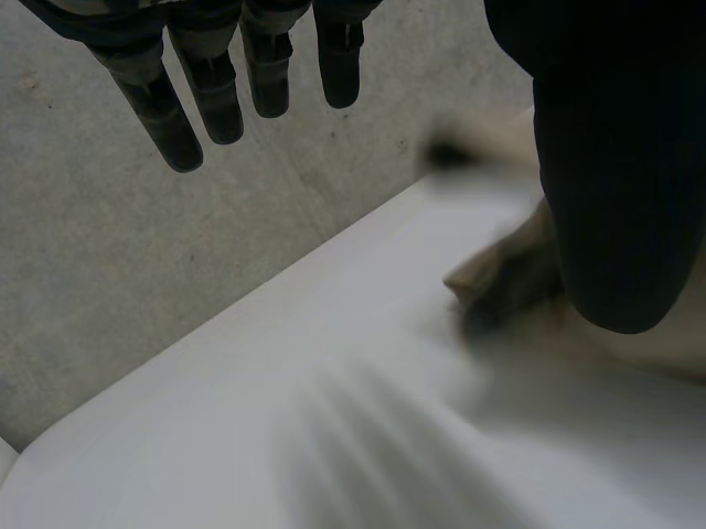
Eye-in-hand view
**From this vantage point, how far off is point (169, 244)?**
0.672 m

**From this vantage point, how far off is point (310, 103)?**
0.723 m

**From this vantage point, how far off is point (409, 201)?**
0.729 m

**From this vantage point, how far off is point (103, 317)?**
0.651 m

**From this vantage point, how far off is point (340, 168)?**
0.762 m

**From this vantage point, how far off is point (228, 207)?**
0.699 m

